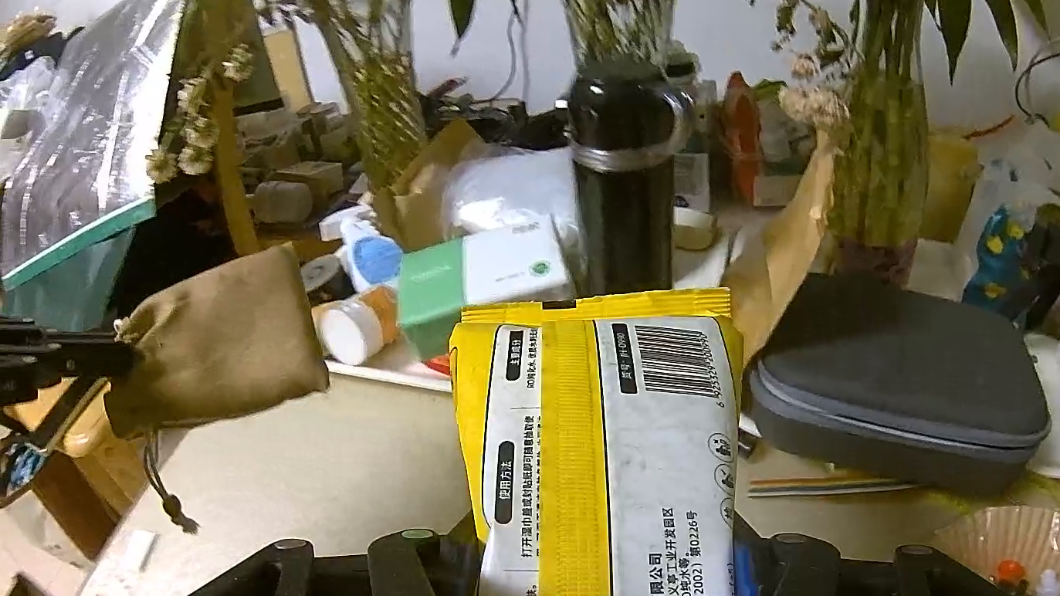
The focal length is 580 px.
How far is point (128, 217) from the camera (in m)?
0.490
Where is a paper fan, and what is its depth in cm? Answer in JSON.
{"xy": [1054, 548], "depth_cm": 28.1}
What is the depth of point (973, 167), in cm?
52.8
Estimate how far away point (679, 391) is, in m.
0.125
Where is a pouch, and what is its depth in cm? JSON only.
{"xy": [220, 338], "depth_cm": 24.4}
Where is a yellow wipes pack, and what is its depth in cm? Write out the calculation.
Pixel: (606, 455)
Edge pixels: (468, 491), (734, 479)
Apparent size = sqrt((734 - 468)^2 + (491 - 479)^2) = 266 px
Physical size: about 5.3 cm
Depth = focal length * physical size / apparent size = 580 * 5.3 / 266 = 11.6 cm
